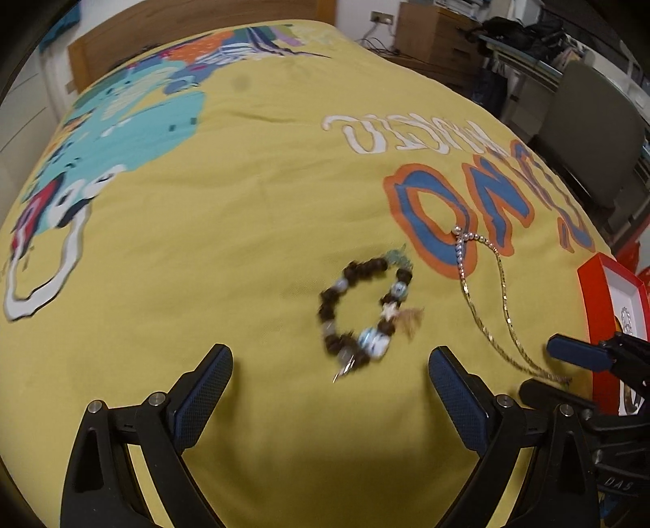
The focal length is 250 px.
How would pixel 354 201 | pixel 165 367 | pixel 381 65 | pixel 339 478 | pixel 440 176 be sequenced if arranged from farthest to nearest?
pixel 381 65 → pixel 440 176 → pixel 354 201 → pixel 165 367 → pixel 339 478

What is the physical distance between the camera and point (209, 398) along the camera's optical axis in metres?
0.083

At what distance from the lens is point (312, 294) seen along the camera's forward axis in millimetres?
144

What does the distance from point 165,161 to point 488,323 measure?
1.095 feet

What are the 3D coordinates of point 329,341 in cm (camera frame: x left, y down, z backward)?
(0.0, 3.4, -13.0)

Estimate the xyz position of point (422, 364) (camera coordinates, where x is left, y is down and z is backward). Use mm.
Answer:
(-52, 49, -128)

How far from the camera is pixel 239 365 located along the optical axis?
0.121 m

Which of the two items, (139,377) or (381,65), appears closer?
(139,377)

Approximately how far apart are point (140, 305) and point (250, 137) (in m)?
0.204

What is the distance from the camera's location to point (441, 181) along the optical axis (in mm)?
208

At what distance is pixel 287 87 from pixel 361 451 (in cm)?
47.5

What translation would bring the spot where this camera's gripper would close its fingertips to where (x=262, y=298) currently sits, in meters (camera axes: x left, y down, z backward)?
(0.039, -0.022, -0.010)

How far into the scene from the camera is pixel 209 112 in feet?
0.901

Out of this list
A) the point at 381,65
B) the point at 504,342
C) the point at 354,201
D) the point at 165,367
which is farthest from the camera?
the point at 381,65

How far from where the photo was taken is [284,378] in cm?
12.1

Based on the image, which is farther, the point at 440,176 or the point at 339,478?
the point at 440,176

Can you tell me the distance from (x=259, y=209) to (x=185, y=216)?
0.060m

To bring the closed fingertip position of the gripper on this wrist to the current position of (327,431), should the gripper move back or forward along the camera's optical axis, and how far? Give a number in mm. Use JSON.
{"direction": "back", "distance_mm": 23}

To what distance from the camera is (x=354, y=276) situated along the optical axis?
14.5cm

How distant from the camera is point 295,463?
0.323ft

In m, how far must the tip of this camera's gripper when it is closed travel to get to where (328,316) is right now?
0.014

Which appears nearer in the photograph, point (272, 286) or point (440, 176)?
point (272, 286)

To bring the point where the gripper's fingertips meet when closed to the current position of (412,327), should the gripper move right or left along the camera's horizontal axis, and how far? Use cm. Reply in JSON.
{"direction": "right", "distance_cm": 4.8}

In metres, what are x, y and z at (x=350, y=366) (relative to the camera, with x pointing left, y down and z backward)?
(-0.011, 0.047, -0.125)

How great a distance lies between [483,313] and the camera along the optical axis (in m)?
0.147

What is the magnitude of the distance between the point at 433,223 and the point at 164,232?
0.683 feet

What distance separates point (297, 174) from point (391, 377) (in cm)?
16.9
